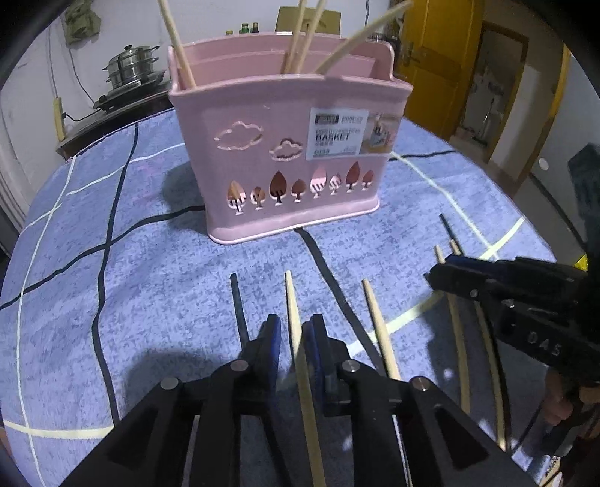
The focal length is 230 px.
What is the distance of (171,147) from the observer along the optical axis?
0.251 m

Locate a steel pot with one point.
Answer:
[129,67]

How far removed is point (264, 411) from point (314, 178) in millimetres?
135

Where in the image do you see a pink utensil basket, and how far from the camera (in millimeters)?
(284, 157), 126 millimeters

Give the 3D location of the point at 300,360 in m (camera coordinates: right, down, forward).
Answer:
(0.002, 0.053, 0.117)

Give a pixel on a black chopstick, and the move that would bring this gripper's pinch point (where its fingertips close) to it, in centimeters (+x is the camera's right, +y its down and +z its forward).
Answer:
[237,304], offset (-3.6, -1.0, 0.3)

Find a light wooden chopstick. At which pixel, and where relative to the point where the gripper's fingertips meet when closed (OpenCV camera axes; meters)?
[296,321], offset (-0.001, -0.001, -0.002)

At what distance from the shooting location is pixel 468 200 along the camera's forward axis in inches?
8.24

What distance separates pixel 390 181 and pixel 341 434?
22.1 cm

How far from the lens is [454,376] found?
0.109 meters

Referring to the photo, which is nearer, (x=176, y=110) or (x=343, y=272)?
(x=176, y=110)

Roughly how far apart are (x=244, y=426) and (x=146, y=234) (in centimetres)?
16.0

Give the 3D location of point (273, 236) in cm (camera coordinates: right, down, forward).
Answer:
(-1.7, -1.8, 16.2)

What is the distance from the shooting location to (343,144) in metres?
0.129

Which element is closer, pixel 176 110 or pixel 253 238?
pixel 176 110

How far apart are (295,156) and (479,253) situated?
0.185 meters

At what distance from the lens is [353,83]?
0.094 metres

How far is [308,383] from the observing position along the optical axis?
0.110m

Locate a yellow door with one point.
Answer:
(438, 56)

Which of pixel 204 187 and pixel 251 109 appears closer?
pixel 251 109

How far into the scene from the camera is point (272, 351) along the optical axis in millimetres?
90

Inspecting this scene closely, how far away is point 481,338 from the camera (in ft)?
0.400
